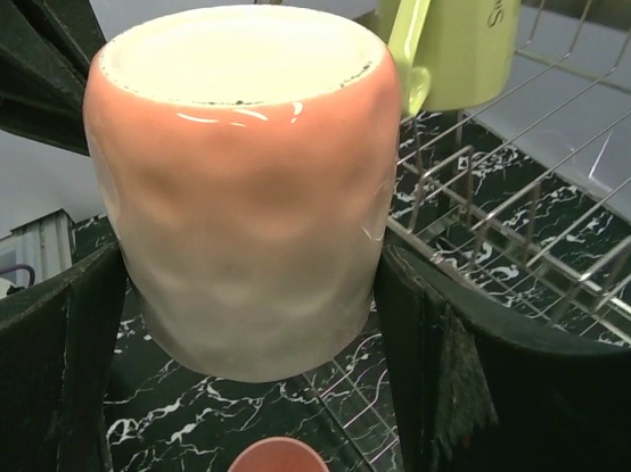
Question: In photo terms, if a rope tied to the chrome dish rack @ (460, 230) is pulled leftwards, does the chrome dish rack @ (460, 230) move toward the centre or away from the centre?
Answer: Toward the centre

Question: Would shoving the chrome dish rack @ (460, 230) rightward bring it closer to the middle of the picture?
Answer: No

